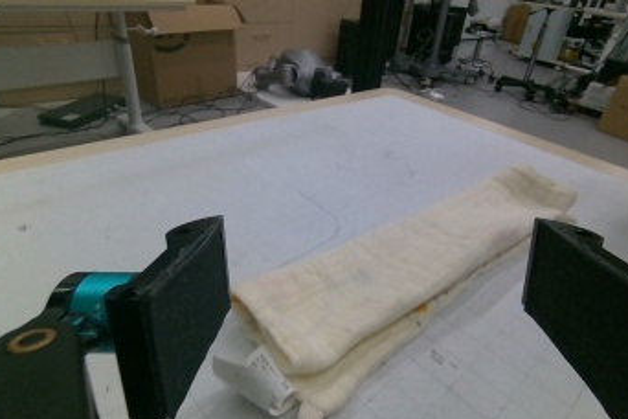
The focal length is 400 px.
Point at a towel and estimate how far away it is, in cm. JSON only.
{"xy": [399, 271], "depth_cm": 24.8}
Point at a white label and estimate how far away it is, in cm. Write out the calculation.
Position in the image: (256, 373)
Endpoints: (241, 392), (272, 360)
Size in pixels = sqrt((272 - 241)**2 + (392 - 360)**2) = 45 px
True size ~ 1.9 cm
Distance from the camera = focal length * true size / size in pixels = 400 * 1.9 / 45 = 16.9 cm
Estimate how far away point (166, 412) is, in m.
0.069
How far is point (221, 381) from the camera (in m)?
0.194
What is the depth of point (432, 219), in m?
0.298
